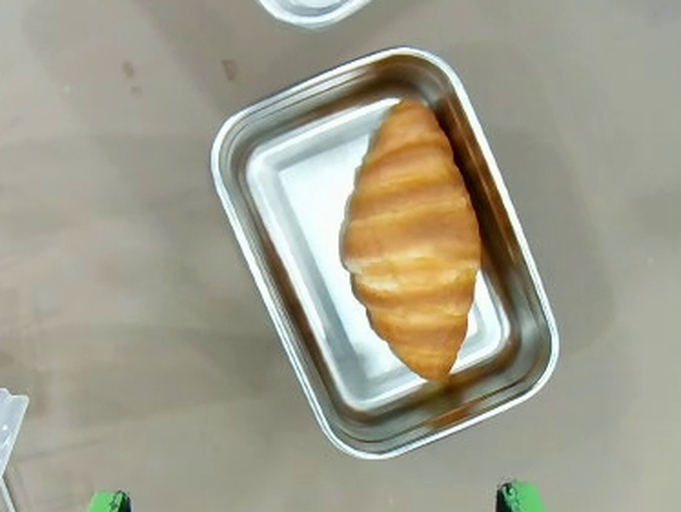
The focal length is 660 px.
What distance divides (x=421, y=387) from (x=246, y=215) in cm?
13.7

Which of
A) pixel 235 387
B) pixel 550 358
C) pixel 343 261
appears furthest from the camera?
pixel 235 387

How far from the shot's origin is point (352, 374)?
0.367 meters

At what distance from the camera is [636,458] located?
379 millimetres

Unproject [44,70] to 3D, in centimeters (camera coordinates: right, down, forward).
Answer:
(-17.3, -11.4, 35.4)

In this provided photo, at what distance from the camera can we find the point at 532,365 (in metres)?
0.326

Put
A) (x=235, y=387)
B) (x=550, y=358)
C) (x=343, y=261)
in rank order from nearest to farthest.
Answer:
(x=550, y=358) < (x=343, y=261) < (x=235, y=387)

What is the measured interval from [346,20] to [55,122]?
0.178m

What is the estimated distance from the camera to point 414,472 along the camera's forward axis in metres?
0.373

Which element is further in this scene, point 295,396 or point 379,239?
point 295,396

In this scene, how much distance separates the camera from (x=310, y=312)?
365 mm

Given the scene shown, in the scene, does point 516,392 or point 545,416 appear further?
point 545,416

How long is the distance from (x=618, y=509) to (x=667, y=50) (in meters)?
0.293

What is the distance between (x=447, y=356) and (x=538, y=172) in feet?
0.392

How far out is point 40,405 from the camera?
36.2cm

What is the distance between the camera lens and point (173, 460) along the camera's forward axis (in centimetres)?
36.6

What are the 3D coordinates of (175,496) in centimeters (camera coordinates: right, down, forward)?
(-9.8, 14.3, 36.7)

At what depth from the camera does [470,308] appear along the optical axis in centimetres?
33.9

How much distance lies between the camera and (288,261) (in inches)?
14.30

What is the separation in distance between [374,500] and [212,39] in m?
0.284

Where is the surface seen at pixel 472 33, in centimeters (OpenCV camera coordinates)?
(7.7, -12.9, 36.4)

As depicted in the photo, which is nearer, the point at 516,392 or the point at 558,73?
the point at 516,392

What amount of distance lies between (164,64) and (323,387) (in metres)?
0.203
